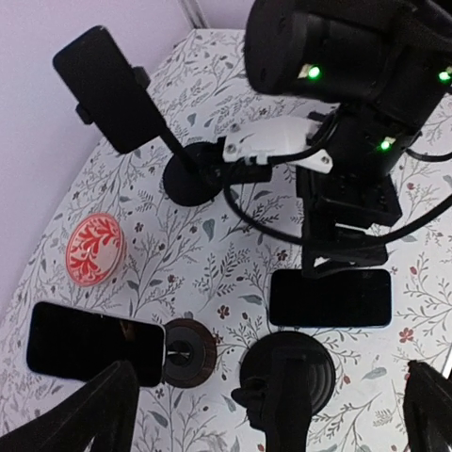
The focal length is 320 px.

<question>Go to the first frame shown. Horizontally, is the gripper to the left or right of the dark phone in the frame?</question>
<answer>right</answer>
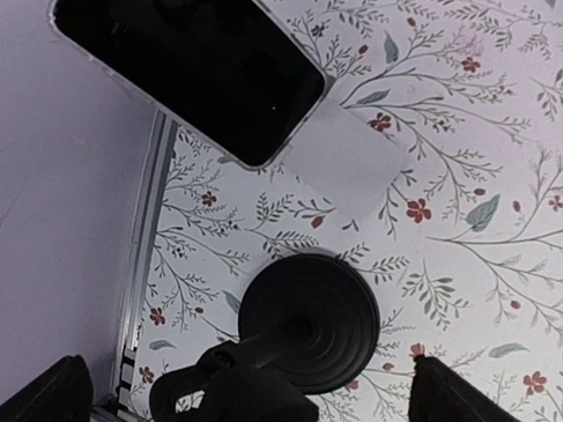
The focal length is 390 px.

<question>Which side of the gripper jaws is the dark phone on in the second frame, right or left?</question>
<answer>left</answer>
